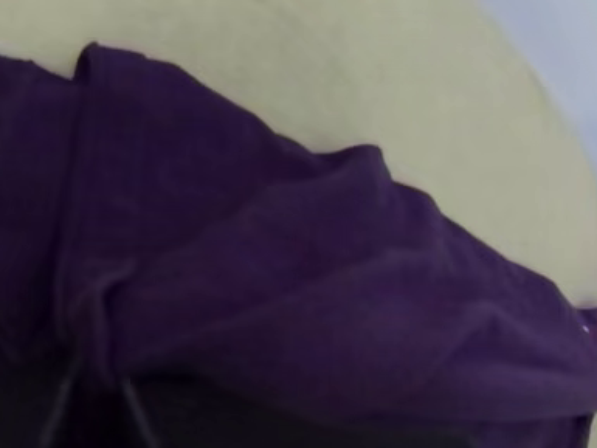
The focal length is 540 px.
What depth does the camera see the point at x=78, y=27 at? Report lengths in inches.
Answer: 5.9 in, roughly.
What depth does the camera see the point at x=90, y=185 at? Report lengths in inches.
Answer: 5.5 in, roughly.
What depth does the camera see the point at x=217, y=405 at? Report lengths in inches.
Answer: 2.8 in, roughly.
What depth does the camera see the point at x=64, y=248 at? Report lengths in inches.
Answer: 5.2 in, roughly.
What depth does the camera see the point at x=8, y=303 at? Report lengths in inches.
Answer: 4.8 in, roughly.
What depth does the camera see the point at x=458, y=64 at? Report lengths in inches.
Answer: 12.4 in, roughly.
